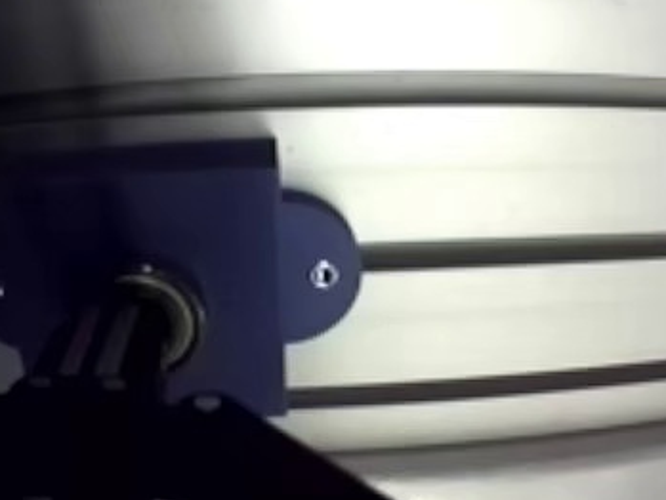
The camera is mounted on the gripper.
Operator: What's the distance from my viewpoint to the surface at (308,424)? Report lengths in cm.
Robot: about 23.9 cm
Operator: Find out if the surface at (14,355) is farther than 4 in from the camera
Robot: yes
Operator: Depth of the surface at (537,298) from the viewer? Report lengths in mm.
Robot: about 226 mm
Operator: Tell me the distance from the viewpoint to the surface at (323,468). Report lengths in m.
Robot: about 0.112 m
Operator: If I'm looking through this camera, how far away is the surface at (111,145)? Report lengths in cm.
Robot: about 18.6 cm
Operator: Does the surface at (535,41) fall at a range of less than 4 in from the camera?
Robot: no
